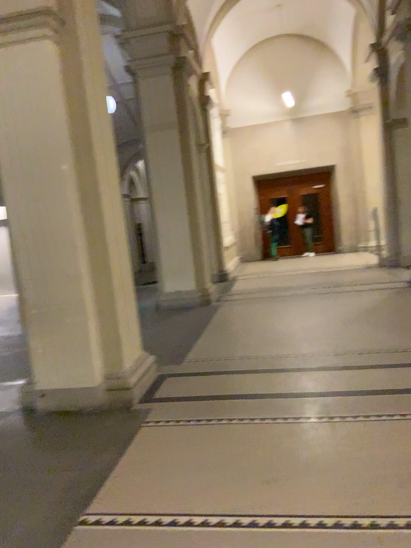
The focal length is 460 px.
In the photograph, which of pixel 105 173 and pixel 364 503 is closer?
pixel 364 503

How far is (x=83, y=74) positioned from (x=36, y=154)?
77cm

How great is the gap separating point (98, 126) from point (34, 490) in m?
2.79

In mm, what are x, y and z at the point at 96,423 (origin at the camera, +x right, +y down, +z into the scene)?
(-869, 1196, 3621)

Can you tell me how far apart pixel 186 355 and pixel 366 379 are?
1921 mm

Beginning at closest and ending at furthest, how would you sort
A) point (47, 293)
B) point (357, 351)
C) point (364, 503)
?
point (364, 503)
point (47, 293)
point (357, 351)

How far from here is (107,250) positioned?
4051 mm

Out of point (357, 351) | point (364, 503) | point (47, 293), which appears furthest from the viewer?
point (357, 351)

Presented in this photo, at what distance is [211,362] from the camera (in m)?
4.73

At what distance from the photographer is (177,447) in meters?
3.06

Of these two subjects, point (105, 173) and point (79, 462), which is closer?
point (79, 462)

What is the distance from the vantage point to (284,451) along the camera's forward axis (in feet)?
9.37

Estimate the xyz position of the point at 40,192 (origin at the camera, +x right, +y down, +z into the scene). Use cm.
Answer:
(-134, -65, 371)

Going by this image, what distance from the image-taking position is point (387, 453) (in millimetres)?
2715

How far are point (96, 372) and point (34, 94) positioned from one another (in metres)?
2.32

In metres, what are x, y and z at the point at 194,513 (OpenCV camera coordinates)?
(-0.06, 1.23, 2.35)

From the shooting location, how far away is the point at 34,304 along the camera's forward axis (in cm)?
386

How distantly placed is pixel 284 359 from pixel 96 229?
2220mm

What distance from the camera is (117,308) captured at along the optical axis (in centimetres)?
415

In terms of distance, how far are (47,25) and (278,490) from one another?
364cm

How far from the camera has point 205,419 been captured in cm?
344

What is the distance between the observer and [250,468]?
106 inches
